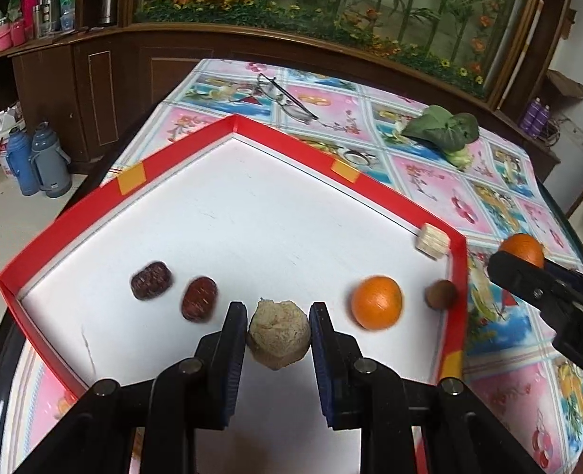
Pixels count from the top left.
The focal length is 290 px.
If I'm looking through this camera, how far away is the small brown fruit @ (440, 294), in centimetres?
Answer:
18.9
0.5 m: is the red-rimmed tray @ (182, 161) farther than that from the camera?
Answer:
No
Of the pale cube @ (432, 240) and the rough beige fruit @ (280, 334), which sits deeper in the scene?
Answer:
pale cube
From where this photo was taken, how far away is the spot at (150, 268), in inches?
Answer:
5.7
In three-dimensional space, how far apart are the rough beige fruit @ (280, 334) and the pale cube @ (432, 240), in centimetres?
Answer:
17.2
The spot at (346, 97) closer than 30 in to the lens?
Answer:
Yes
